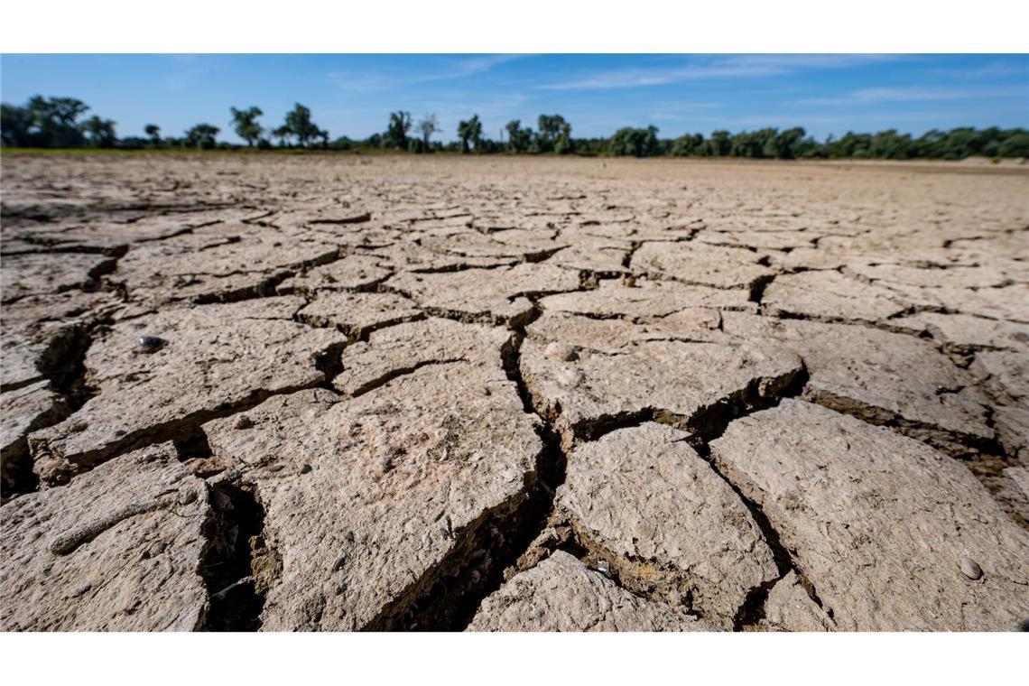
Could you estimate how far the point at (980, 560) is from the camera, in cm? About 38.4 centimeters.
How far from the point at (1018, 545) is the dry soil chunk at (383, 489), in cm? About 46.8 centimeters.
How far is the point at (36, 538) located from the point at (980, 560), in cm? About 66.0 centimeters.
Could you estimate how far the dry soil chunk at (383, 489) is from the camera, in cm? About 43.2 centimeters.
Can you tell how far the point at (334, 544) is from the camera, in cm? About 38.0 centimeters.
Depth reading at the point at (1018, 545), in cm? About 39.8 centimeters.
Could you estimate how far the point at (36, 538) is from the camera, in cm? About 38.8 centimeters.
